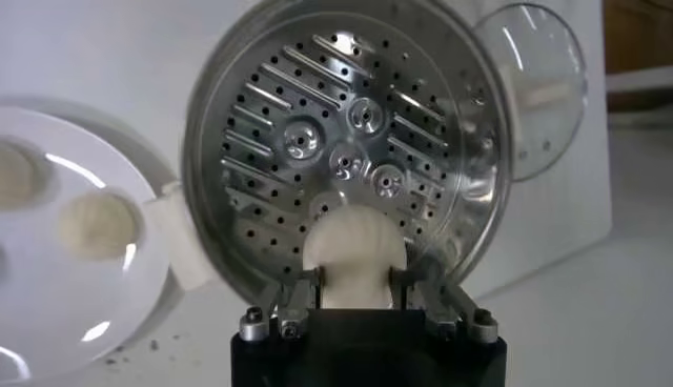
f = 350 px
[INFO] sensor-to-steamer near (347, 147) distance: 35.3 centimetres
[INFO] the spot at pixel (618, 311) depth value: 53.6 centimetres
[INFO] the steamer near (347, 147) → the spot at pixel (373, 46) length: 10.4 centimetres
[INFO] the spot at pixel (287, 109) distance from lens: 32.7 centimetres
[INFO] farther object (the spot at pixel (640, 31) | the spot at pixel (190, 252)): the spot at pixel (640, 31)
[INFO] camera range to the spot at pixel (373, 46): 34.5 centimetres
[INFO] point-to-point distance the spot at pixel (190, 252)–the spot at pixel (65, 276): 26.6 centimetres
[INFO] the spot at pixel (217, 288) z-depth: 48.2 centimetres
